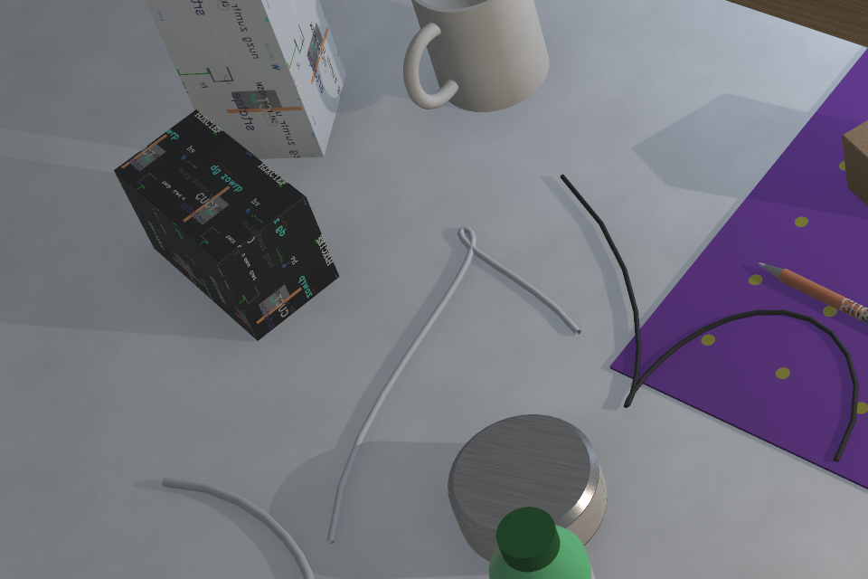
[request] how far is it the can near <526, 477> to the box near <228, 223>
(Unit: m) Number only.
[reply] 0.25
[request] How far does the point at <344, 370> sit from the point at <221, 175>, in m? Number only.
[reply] 0.14
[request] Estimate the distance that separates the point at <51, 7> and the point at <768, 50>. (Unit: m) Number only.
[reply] 0.55
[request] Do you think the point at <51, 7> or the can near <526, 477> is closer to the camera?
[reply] can near <526, 477>
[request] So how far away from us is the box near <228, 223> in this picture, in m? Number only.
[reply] 1.22
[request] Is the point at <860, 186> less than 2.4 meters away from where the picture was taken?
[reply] Yes.
